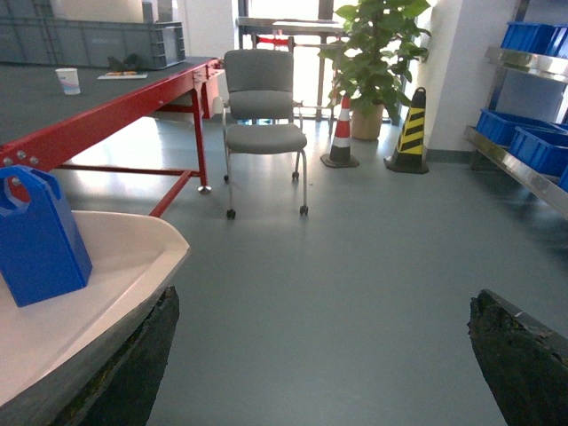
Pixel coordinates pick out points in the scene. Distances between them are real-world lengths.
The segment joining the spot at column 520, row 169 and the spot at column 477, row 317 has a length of 2.52 m.
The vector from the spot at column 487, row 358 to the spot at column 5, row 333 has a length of 0.27 m.
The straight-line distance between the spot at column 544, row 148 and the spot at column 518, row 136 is 0.30 m.
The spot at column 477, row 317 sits 0.09 m from the camera.
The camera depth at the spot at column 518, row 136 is 2.30 m.
